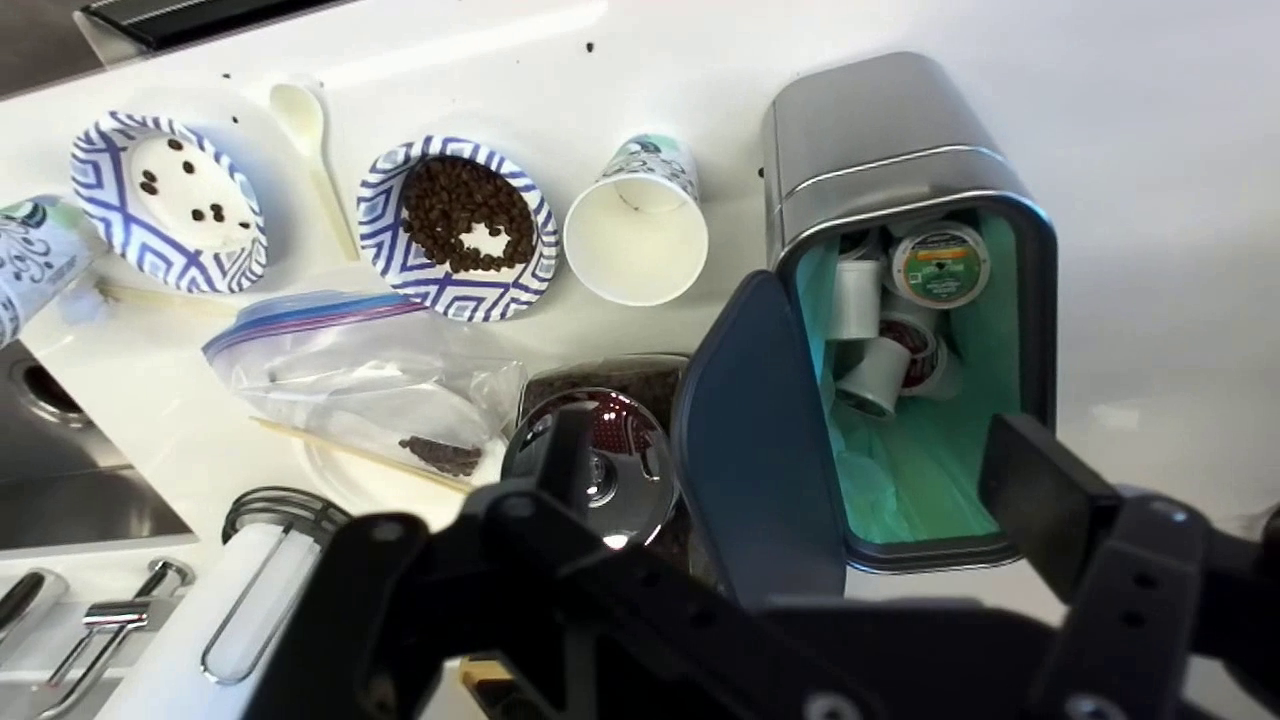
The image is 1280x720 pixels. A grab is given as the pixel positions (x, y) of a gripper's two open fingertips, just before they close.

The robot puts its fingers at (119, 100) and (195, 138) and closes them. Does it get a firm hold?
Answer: No

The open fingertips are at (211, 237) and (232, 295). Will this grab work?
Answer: Yes

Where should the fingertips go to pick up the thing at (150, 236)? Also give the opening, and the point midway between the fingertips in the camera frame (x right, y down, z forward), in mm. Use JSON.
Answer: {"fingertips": [[229, 240], [270, 282]], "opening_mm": 45, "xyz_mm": [-327, -84, 607]}

